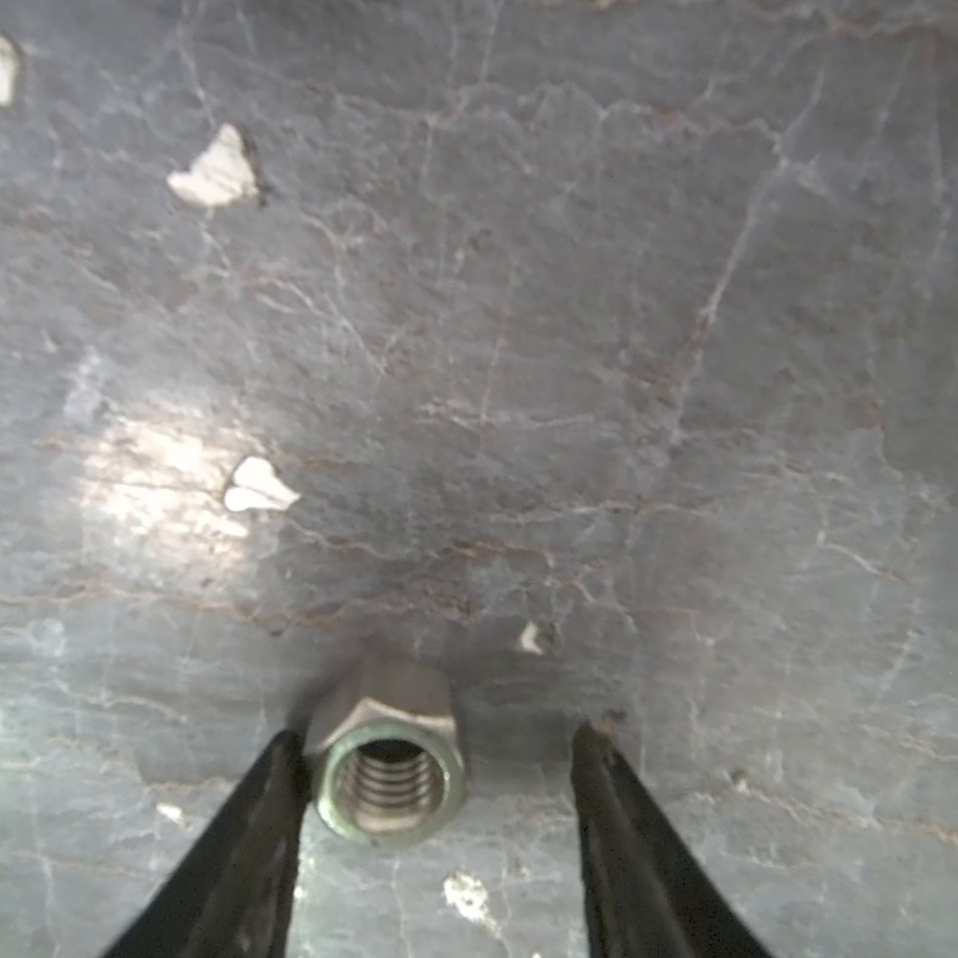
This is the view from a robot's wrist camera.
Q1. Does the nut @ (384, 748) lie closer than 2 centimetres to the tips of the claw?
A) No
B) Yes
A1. B

